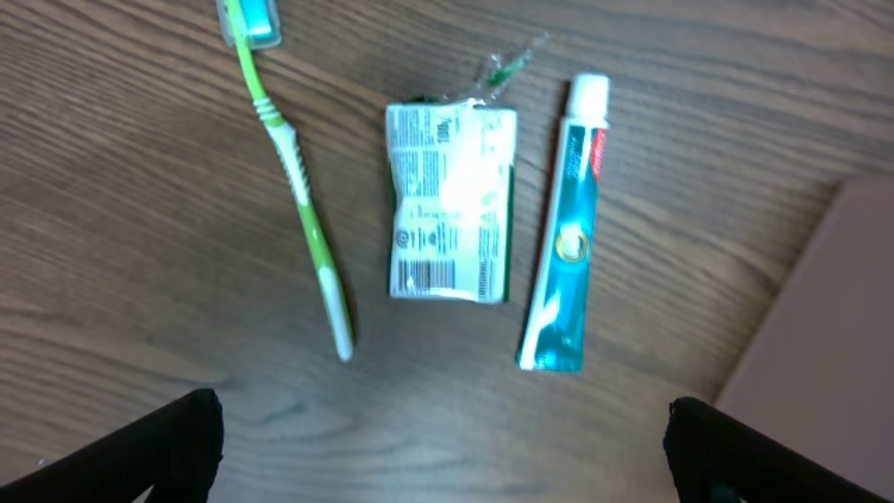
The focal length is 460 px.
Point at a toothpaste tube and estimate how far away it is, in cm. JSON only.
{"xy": [551, 351], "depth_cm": 22.8}
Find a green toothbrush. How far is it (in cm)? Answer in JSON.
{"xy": [281, 130], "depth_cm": 20.5}
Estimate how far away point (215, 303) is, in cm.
22.7
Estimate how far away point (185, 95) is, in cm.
20.9
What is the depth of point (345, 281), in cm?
22.8
